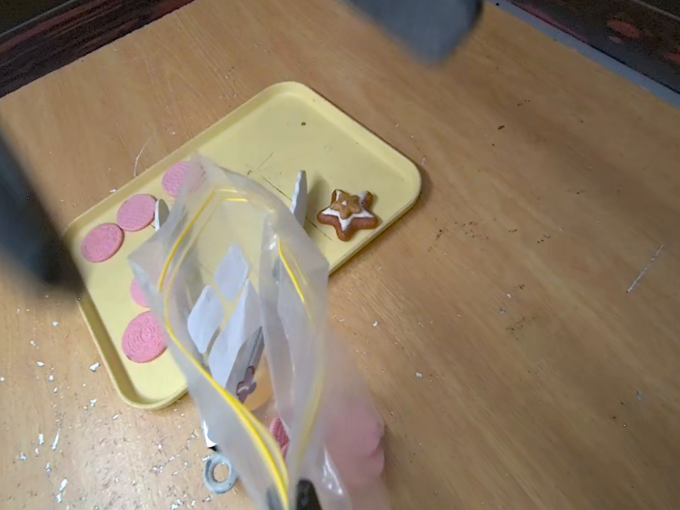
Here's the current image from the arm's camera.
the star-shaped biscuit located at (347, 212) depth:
35.6 centimeters
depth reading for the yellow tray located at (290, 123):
44.3 centimeters
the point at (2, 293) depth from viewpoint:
35.8 centimeters
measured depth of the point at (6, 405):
30.0 centimeters
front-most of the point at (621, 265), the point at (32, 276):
the point at (32, 276)
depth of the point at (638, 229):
34.8 centimeters
